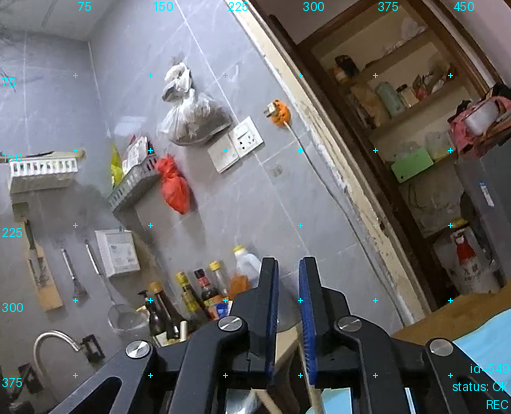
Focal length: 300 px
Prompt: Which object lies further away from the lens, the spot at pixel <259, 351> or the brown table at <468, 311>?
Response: The brown table at <468, 311>

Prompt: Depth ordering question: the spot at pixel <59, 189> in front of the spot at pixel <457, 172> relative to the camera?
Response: Yes

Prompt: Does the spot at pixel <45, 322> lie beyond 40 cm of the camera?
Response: Yes

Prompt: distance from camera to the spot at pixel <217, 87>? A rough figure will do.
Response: 83 cm

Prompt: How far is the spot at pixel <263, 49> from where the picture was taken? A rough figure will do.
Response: 74 cm

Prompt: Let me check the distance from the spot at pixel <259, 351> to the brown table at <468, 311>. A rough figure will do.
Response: 35 cm

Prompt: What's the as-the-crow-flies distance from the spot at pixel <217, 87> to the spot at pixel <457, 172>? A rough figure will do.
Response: 114 cm

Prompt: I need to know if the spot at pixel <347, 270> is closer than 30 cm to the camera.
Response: No

